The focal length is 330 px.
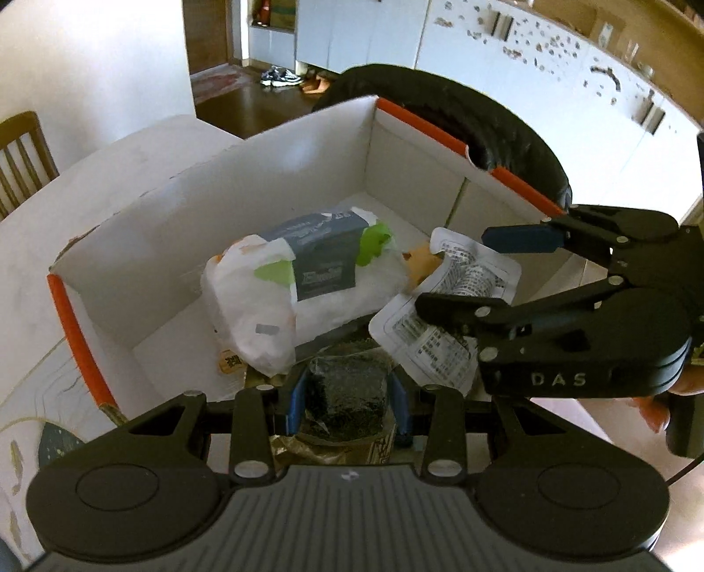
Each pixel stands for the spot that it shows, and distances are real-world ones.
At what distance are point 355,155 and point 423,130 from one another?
0.233 ft

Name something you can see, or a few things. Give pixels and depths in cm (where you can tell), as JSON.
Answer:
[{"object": "wooden chair", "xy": [20, 154]}, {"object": "white table", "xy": [88, 185], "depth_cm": 31.4}]

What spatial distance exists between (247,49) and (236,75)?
0.304 m

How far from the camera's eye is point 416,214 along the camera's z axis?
29.6 cm

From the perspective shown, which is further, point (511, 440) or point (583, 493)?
point (511, 440)

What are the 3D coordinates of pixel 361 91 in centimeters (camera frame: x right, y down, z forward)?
(2.7, -36.7, 51.7)

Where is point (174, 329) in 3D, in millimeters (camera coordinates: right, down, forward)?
(-125, 25, 217)

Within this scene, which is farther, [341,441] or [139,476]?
[341,441]

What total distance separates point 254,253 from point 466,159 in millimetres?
173

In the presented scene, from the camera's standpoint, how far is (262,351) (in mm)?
162

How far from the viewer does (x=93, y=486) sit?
0.143 feet

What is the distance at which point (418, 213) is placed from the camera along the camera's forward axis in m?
0.294

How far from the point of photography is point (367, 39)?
154.3cm

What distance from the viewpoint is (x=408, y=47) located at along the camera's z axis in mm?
1428

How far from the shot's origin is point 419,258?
0.228 m

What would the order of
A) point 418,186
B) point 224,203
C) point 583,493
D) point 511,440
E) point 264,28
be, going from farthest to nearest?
1. point 264,28
2. point 418,186
3. point 224,203
4. point 511,440
5. point 583,493

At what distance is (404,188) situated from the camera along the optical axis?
287 mm

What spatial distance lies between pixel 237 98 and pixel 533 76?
188.6cm
